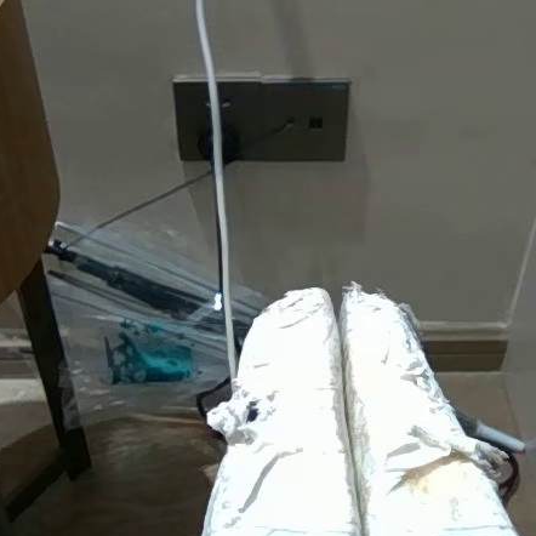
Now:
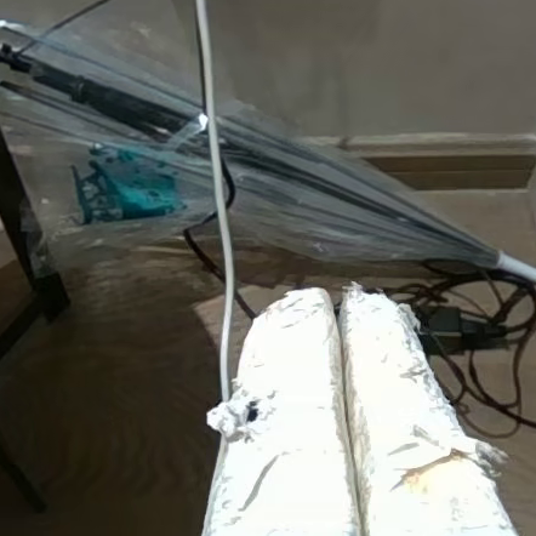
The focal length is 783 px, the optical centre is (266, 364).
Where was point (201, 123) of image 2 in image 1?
[216, 302]
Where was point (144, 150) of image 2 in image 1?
[167, 325]
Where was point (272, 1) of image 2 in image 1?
[277, 210]
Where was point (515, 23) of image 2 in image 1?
[477, 229]
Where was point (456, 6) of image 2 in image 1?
[427, 215]
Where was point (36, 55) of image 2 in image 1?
[81, 249]
